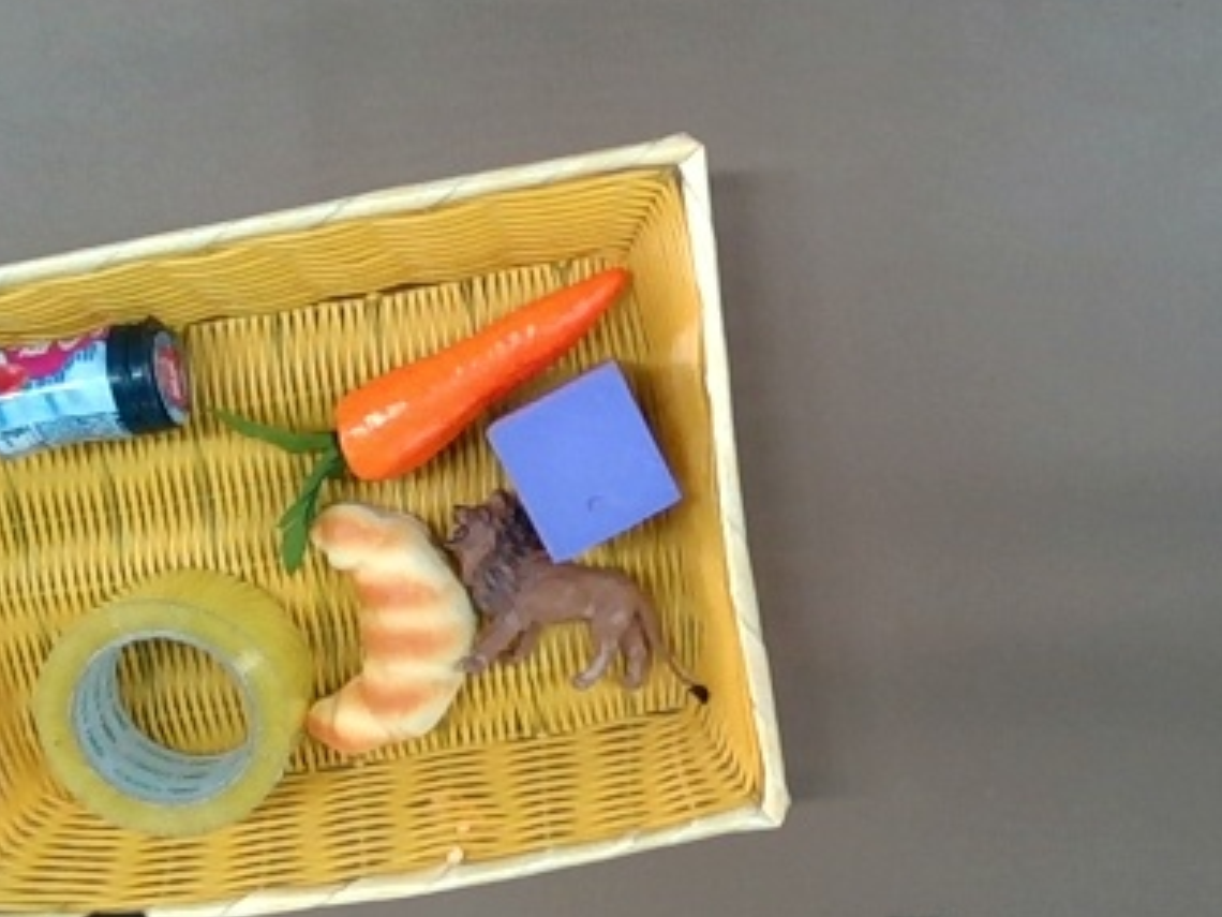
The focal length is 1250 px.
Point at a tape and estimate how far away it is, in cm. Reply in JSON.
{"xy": [159, 789], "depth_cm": 55.4}
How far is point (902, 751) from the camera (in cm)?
59.6
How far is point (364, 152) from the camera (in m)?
0.54
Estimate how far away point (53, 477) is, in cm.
56.4
